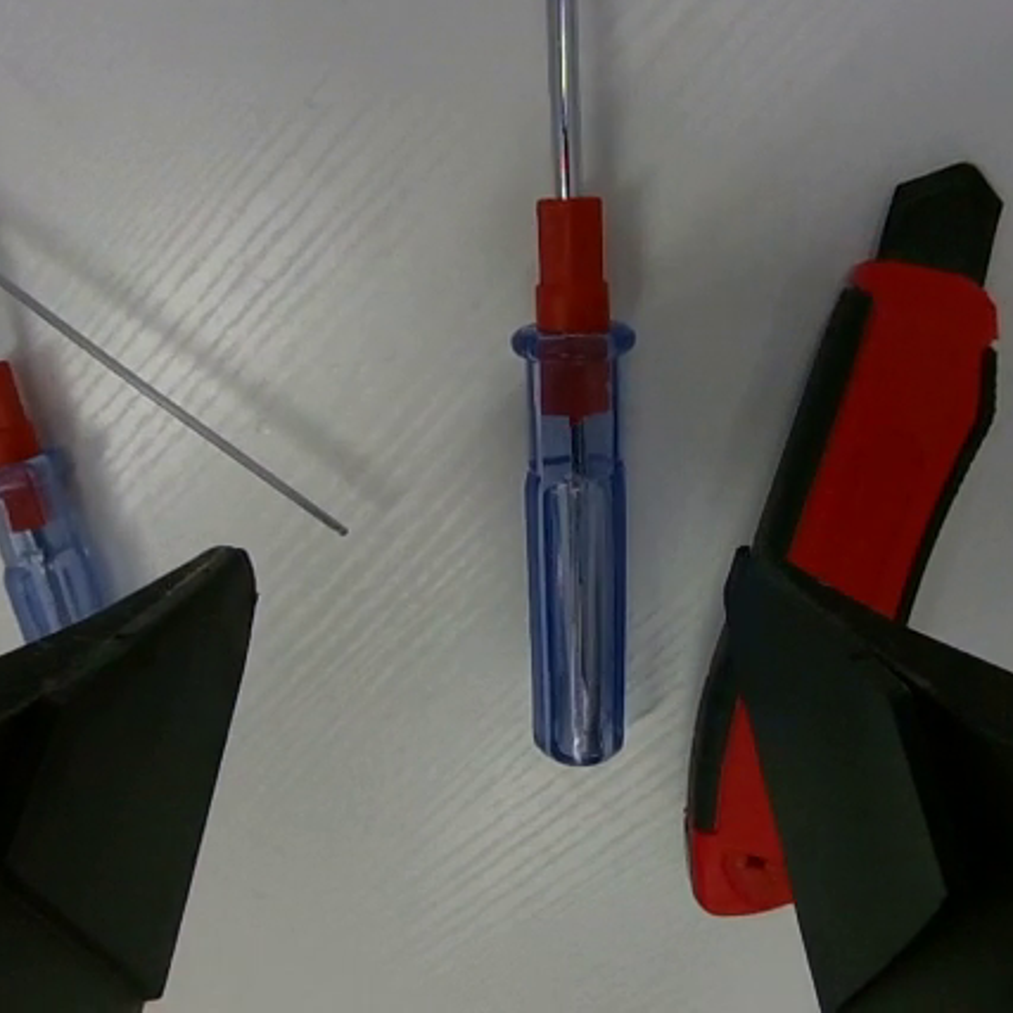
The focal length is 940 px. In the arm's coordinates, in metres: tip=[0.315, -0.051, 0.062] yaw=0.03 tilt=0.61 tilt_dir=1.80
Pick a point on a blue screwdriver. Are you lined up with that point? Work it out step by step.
Blue screwdriver: at (570, 563)
Going straight down, the gripper lands at: (518, 491)
Gap right in the image ≈ 0.011 m
Gap up in the image ≈ -0.013 m
Image right, in the arm's axes = (cos(yaw), sin(yaw)) = (cos(0.03), sin(0.03)) = (1.000, 0.030)
Image up, in the arm's axes = (-sin(yaw), cos(yaw)) = (-0.030, 1.000)
Move = gap right · image right + gap up · image up = 0.011 · (1.000, 0.030) + (-0.013) · (-0.030, 1.000) = (0.011, -0.013) m
Goal = tip + move = (0.315, -0.051) + (0.011, -0.013) = (0.326, -0.064) m
Distance to move = √(0.011² + (-0.013)²) = 0.017 m
Lined up (within 0.02 m)? 0.017 < 0.02, so yes
